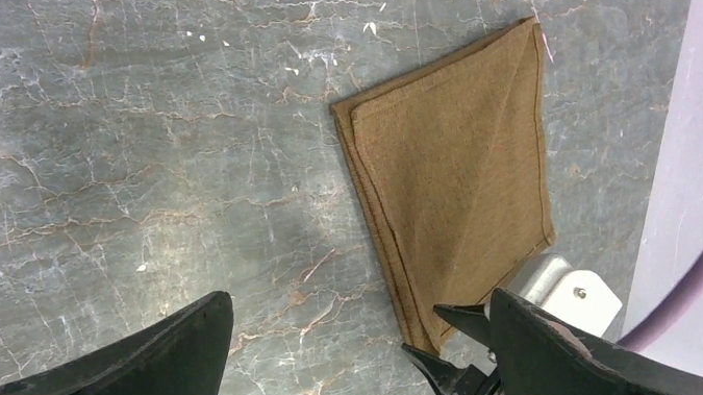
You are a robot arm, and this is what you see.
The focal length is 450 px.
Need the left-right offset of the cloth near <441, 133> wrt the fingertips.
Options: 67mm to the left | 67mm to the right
67mm to the right
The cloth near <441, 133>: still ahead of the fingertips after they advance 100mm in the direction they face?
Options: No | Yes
Yes
